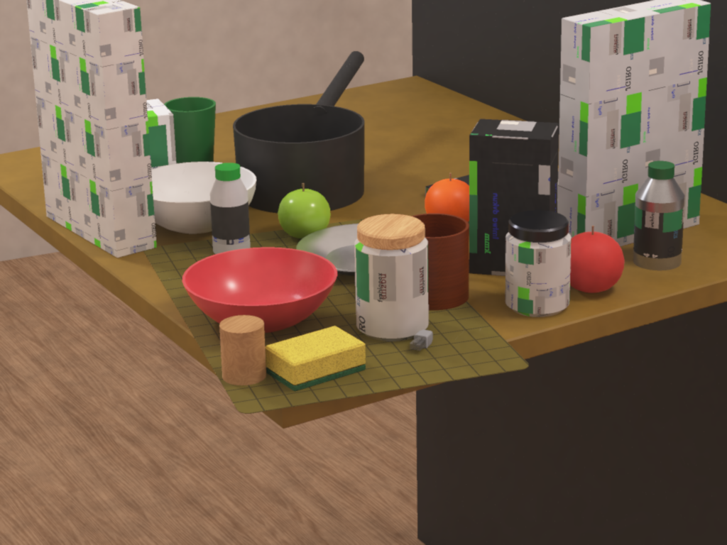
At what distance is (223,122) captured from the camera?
2.632 m

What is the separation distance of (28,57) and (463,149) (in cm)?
208.7

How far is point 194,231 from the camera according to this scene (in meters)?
2.187

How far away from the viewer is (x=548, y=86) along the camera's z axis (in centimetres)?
254.3

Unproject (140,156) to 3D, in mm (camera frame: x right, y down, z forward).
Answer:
(-263, -137, 2109)

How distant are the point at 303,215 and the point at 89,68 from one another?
0.307 m

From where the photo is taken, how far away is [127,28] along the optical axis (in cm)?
204.7

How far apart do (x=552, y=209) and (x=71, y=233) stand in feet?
1.984

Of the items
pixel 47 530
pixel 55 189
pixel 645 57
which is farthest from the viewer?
pixel 47 530

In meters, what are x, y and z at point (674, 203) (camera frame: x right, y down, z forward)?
(0.354, -0.079, 2.033)

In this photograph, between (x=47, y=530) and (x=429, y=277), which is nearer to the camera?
(x=429, y=277)

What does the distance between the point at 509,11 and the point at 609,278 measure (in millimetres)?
725

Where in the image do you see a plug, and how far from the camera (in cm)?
(422, 340), 186.6 cm

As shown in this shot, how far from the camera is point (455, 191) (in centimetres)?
217.3

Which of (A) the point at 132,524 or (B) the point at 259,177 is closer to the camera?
(B) the point at 259,177

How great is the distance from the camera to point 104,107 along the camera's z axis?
206.3 centimetres

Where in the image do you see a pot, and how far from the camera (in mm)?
(305, 160), 2233 mm

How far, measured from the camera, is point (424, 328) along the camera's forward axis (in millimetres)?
1900

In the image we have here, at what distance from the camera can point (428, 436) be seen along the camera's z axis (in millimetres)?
3060
